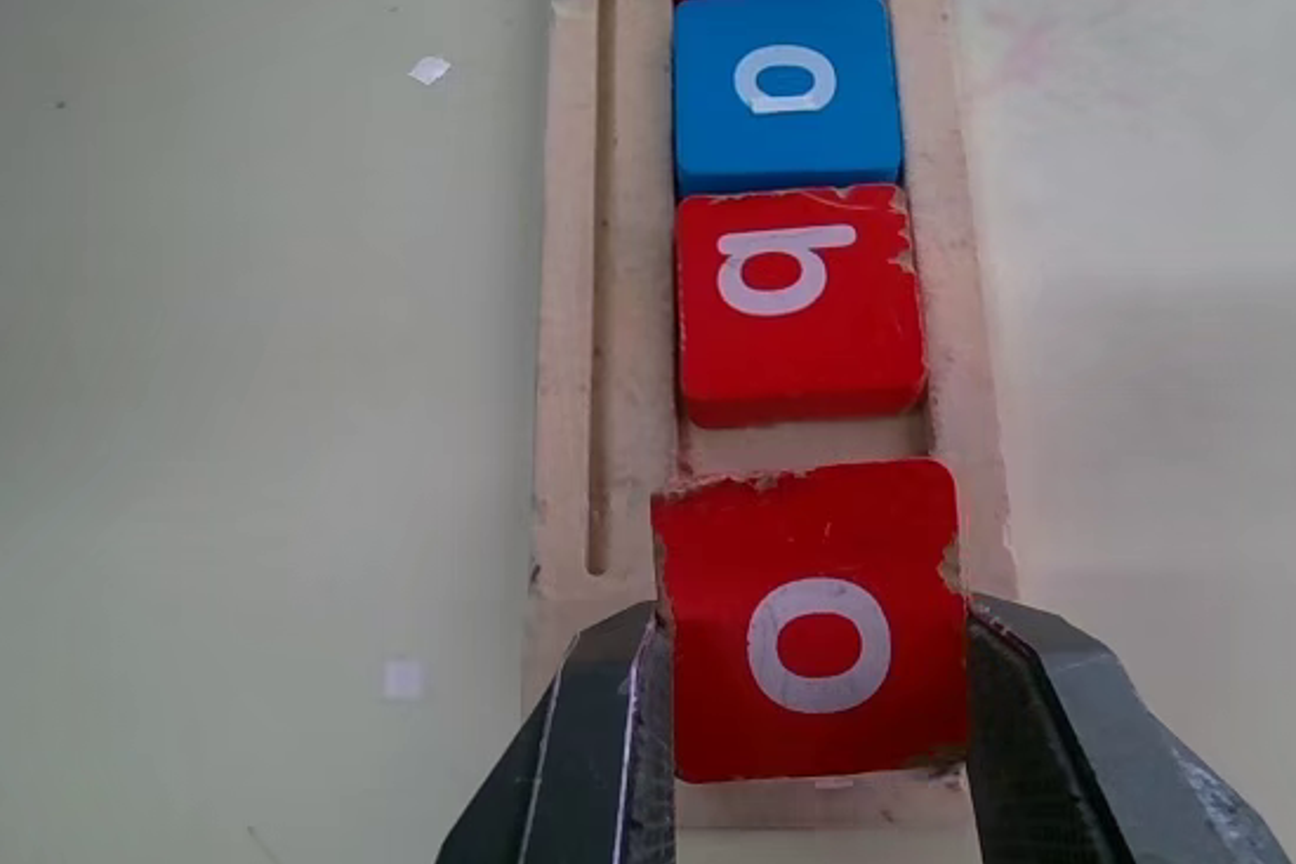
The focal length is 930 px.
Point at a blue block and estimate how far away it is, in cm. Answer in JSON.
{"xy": [783, 81], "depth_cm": 13.2}
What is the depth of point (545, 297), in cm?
13.1
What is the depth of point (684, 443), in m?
0.12
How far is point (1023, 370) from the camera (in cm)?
13.1
